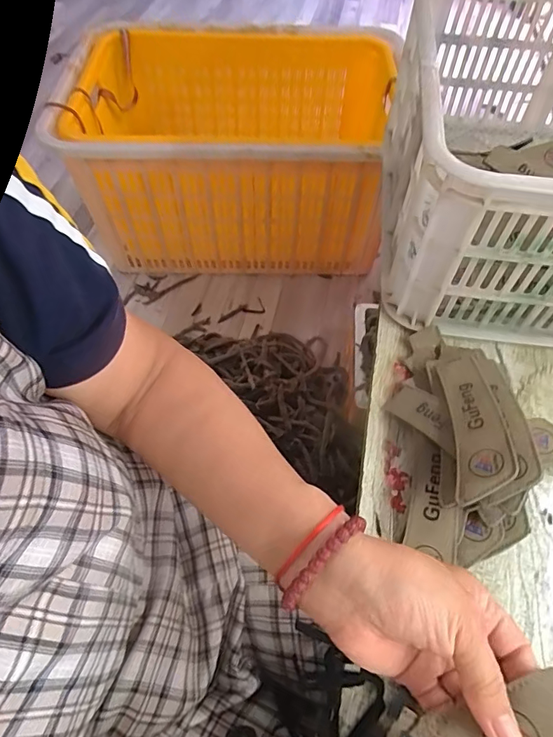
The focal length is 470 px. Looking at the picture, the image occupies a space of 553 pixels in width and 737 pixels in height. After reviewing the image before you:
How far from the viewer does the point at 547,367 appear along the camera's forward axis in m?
0.50

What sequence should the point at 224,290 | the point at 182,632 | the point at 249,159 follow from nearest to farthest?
1. the point at 182,632
2. the point at 249,159
3. the point at 224,290

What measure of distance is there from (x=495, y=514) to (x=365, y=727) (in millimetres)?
183

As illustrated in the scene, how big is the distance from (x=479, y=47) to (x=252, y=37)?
0.97 meters

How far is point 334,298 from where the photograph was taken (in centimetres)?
134.0

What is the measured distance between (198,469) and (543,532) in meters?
0.31

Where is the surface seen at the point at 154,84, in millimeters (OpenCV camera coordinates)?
(-371, -863, 1418)

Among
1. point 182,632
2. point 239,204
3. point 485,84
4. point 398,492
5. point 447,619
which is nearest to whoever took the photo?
point 447,619

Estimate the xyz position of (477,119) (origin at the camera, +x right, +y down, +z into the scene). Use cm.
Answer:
(31.7, -39.2, 73.6)

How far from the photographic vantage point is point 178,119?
4.874 ft

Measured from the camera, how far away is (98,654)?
0.818ft

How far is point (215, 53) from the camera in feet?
4.57

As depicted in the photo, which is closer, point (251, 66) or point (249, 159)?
point (249, 159)

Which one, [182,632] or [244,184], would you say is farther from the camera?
[244,184]

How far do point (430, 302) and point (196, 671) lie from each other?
1.281 feet

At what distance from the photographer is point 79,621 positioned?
22.4 centimetres

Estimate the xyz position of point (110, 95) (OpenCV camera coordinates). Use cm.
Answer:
(-44.1, -72.7, 124.4)

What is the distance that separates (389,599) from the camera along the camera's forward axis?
0.763ft

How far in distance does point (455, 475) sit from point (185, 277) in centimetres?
110.8

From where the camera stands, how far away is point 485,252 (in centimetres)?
41.7

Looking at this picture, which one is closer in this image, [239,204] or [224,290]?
[239,204]

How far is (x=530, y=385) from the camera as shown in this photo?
19.23 inches

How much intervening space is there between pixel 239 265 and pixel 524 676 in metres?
1.22
